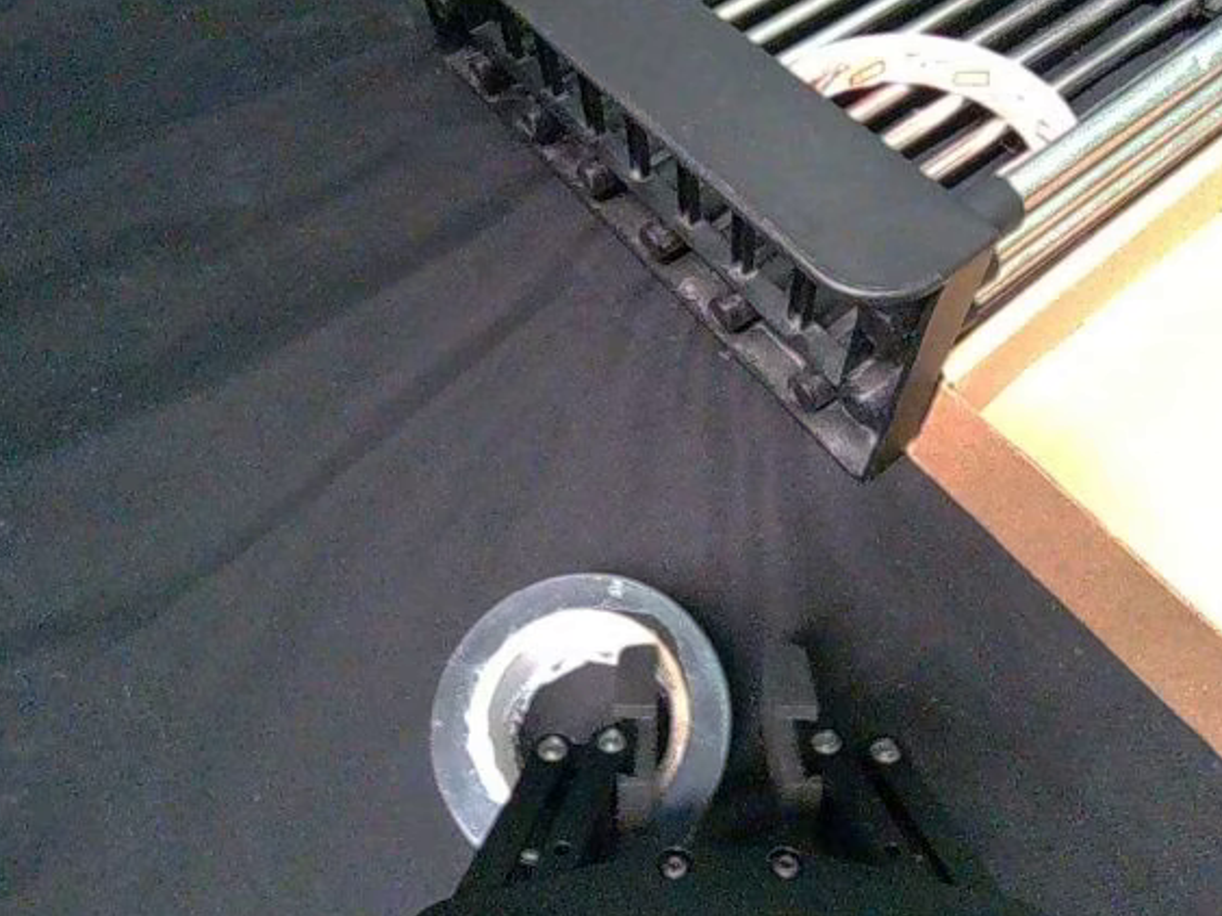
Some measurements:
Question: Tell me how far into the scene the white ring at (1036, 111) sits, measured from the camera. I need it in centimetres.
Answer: 24.9

